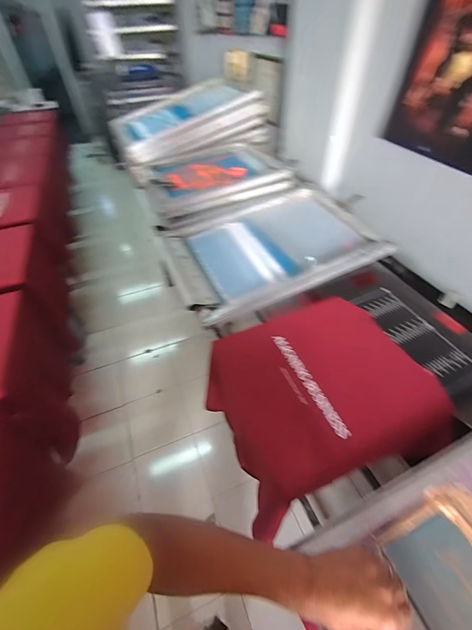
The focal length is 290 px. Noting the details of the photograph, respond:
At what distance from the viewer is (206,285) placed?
85.1cm

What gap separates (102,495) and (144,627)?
454 mm

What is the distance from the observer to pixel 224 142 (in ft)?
4.466

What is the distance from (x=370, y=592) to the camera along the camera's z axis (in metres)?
0.310

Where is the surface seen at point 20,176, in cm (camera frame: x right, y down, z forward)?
(-114.1, -73.3, 152.3)

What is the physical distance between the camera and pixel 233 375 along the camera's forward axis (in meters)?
0.757

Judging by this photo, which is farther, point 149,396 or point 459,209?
point 149,396

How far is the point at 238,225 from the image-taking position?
41.77 inches

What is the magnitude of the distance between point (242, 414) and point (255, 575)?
1.467 feet

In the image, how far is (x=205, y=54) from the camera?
6.015 feet

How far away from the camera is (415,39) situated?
771mm

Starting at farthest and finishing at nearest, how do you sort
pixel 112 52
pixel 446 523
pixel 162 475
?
1. pixel 112 52
2. pixel 162 475
3. pixel 446 523

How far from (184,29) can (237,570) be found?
2.712 meters

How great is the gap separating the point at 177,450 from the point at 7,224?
1299 millimetres

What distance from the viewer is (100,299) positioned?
6.347 ft

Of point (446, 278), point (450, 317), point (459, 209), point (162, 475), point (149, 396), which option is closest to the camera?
point (450, 317)

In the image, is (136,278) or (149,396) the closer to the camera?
(149,396)

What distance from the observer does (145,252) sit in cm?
231.3

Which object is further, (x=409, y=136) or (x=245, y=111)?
(x=245, y=111)

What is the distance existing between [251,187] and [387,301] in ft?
2.084

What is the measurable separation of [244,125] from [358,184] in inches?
24.75

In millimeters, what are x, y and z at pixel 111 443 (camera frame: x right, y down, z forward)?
(-598, 618, 1374)

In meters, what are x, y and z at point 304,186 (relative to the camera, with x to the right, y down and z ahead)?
(0.268, -0.504, 1.125)
